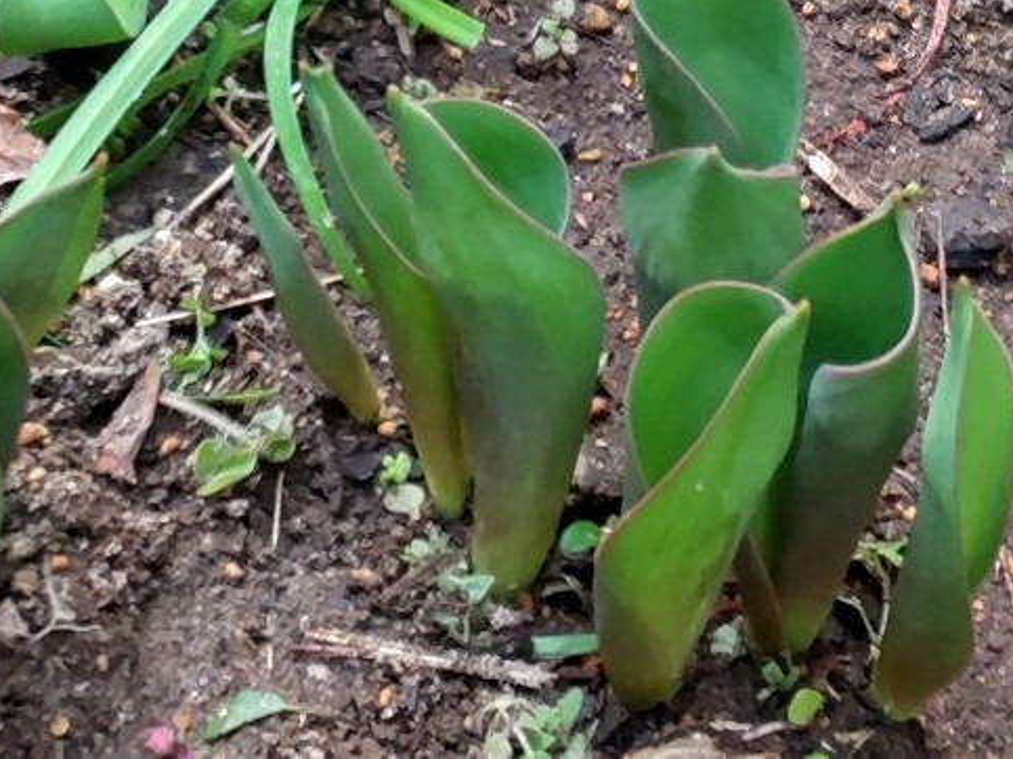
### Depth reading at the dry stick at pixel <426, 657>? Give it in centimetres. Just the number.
63.0

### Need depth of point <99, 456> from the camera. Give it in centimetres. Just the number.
65.8

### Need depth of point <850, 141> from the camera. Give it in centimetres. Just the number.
73.8

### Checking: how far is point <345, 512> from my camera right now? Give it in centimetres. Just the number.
65.7

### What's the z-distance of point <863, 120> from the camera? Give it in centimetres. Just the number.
74.3

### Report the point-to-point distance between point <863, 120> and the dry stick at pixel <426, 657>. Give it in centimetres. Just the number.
18.3

